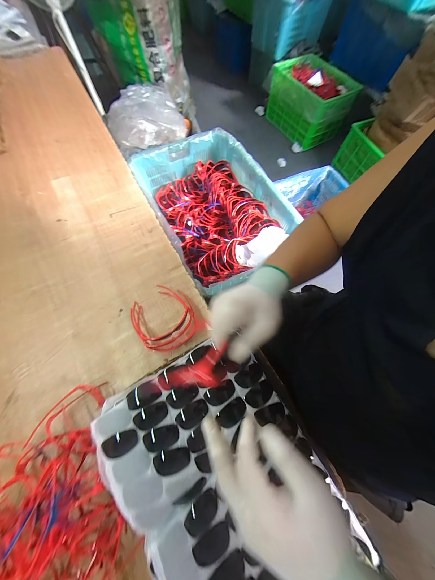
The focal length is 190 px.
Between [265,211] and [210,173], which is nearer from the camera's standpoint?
[265,211]

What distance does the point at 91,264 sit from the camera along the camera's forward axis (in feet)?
1.828

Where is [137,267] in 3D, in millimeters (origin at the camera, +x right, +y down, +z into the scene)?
(-229, -64, 558)

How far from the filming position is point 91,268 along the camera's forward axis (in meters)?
0.553

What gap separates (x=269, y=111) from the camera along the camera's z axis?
80.91 inches

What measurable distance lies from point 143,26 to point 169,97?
1.152 ft

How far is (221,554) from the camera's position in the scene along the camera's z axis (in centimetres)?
26.8

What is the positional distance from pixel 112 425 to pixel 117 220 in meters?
0.550

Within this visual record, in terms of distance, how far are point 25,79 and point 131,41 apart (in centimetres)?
80.9

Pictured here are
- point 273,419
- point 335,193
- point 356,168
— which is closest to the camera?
point 273,419

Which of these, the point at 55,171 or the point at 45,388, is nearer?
the point at 45,388

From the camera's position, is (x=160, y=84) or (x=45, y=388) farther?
(x=160, y=84)

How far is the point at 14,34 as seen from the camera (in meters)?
0.897

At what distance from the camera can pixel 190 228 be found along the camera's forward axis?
2.773 ft

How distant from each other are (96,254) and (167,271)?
0.218 metres

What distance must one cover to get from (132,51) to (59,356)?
1.908 m

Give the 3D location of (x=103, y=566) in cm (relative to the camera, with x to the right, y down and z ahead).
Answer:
(-19.2, 46.4, 32.7)

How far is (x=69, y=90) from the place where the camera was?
81.0 centimetres

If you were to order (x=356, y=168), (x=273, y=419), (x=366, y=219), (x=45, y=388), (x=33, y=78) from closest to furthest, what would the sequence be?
(x=366, y=219) < (x=273, y=419) < (x=45, y=388) < (x=33, y=78) < (x=356, y=168)

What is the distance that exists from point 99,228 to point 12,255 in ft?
0.811

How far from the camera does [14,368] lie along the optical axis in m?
0.451

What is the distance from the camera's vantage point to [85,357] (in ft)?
1.531

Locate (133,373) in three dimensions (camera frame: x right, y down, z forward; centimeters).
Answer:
(-19.6, 19.5, 45.2)
